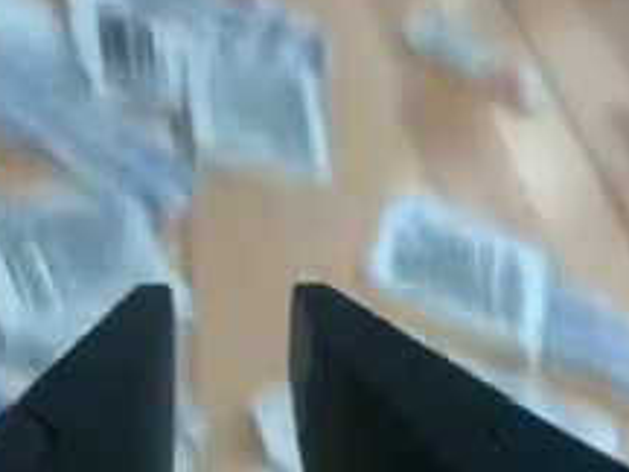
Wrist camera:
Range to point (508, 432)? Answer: 75 millimetres
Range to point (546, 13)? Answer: 475 millimetres
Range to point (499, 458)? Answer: 70 millimetres
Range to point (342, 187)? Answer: 321 millimetres
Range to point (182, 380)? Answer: 241 millimetres
